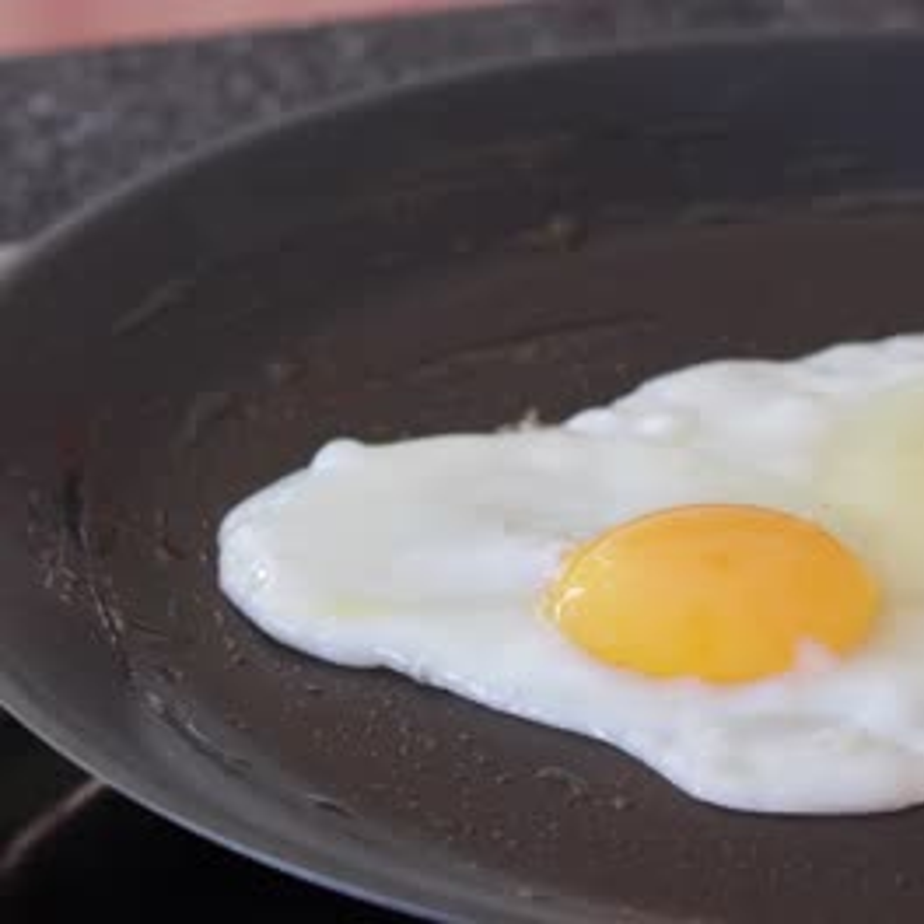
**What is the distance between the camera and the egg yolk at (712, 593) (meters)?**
0.483 m

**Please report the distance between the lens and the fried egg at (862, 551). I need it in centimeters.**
50.4 cm

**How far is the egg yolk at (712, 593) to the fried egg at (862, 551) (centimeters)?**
2.8 cm

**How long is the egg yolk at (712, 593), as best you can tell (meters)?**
0.040 m

